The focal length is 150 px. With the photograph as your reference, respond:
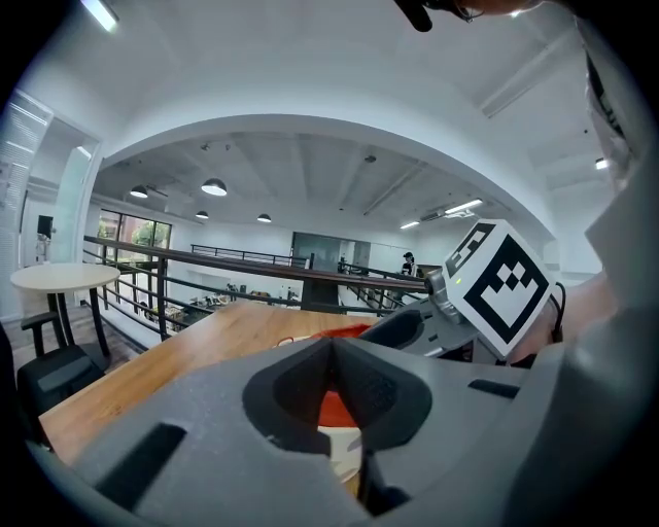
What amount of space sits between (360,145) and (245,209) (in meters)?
5.504

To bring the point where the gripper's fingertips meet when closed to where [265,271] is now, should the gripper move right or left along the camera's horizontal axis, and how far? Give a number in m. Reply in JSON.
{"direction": "left", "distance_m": 0.432}

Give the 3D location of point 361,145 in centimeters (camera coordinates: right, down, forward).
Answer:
(71.0, -245.6, 283.3)

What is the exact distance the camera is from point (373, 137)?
108.0 cm

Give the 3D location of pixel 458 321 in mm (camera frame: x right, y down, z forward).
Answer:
(99, 46, 93)

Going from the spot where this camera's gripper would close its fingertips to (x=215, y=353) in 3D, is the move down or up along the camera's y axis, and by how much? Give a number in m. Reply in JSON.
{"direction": "down", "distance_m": 0.234}

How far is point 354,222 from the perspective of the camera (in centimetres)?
680.5

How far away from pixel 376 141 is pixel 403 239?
261.19 inches

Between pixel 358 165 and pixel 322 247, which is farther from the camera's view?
pixel 322 247

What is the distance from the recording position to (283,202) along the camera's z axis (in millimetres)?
6414

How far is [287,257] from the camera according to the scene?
6687 millimetres

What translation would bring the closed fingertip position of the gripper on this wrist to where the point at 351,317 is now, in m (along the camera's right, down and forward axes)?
(0.133, 0.294, 0.800)

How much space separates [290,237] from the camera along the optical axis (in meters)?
6.660

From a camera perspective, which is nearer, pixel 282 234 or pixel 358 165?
pixel 358 165

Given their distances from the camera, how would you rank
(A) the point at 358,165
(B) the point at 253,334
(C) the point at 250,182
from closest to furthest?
1. (B) the point at 253,334
2. (A) the point at 358,165
3. (C) the point at 250,182

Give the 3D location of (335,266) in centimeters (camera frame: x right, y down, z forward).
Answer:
(29.6, 23.9, 694.4)

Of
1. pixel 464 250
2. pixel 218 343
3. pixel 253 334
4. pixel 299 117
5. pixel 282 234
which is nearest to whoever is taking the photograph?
pixel 464 250

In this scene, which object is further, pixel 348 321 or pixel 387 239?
pixel 387 239

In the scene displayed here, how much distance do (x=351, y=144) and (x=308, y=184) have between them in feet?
7.906

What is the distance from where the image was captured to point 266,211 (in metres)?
6.338

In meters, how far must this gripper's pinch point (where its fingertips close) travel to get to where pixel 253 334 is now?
0.587

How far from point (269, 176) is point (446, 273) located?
5573 millimetres

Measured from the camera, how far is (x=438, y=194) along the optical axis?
380.8cm

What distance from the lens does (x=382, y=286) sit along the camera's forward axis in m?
1.068

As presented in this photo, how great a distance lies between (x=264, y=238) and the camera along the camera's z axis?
21.426 feet

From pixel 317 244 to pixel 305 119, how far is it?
5.879m

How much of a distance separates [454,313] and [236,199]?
25.641 feet
